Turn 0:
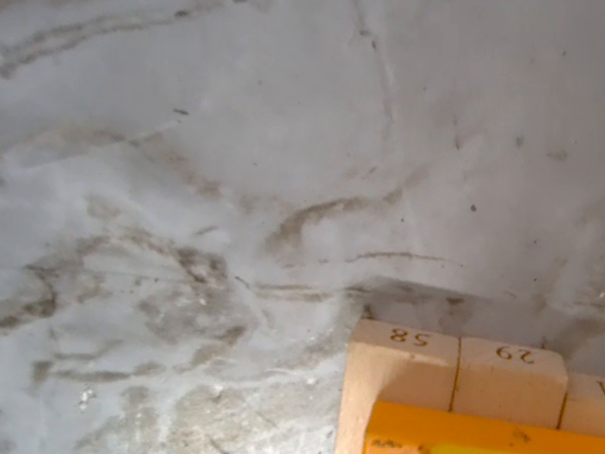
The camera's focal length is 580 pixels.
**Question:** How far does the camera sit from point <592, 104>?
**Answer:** Around 11.7 cm.

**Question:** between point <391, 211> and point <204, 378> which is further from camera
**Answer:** Point <204, 378>.

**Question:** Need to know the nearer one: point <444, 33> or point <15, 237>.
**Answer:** Point <444, 33>.

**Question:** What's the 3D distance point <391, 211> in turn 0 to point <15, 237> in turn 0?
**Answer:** Around 8.4 cm.

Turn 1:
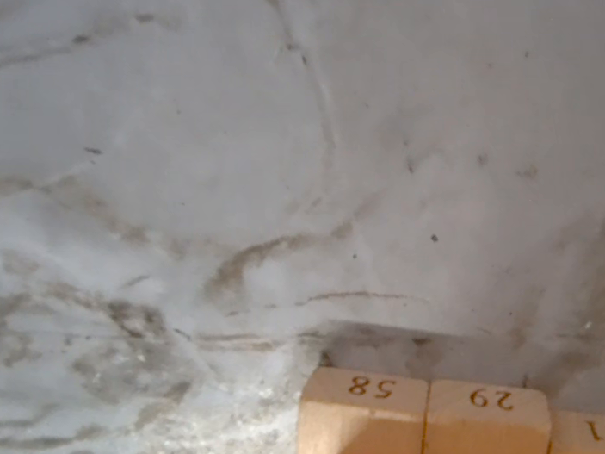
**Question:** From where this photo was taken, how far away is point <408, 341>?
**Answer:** Around 11.9 cm.

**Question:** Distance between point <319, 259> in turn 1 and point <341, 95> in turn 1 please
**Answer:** Around 2.9 cm.

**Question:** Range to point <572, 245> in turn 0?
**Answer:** Around 12.2 cm.

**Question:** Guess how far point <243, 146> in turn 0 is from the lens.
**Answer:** Around 13.9 cm.

